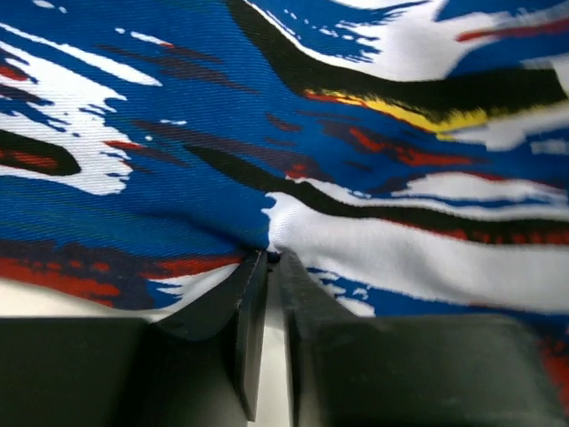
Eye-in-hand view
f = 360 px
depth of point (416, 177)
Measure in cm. Roughly 16cm from the viewpoint.
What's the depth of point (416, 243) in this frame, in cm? Roughly 15cm.
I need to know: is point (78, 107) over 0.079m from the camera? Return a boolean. True
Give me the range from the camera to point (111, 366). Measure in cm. Somewhere near 4cm.
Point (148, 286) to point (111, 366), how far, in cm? Roughly 10cm.
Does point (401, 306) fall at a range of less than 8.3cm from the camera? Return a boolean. False
